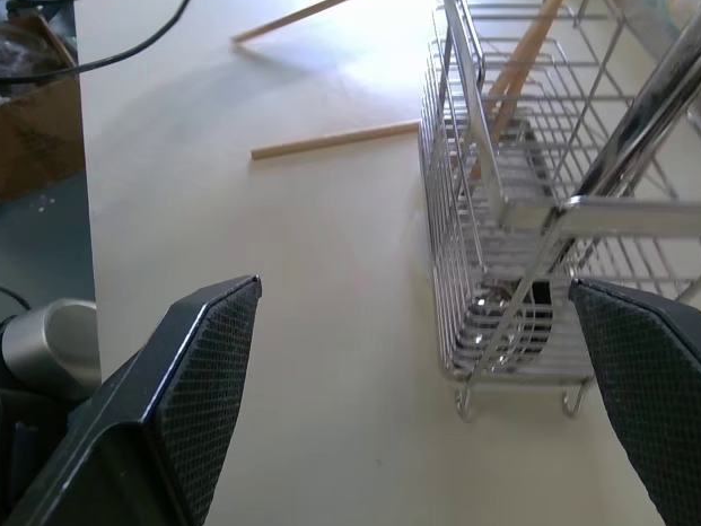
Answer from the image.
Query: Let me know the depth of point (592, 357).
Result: 9.5 cm.
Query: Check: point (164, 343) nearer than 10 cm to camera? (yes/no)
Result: Yes.
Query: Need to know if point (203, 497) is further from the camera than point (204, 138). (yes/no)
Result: No.
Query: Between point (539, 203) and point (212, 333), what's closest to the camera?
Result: Point (212, 333).
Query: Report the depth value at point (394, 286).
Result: 27.6 cm.
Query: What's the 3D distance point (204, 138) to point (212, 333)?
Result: 33.0 cm.
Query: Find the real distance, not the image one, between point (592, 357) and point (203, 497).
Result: 8.1 cm.
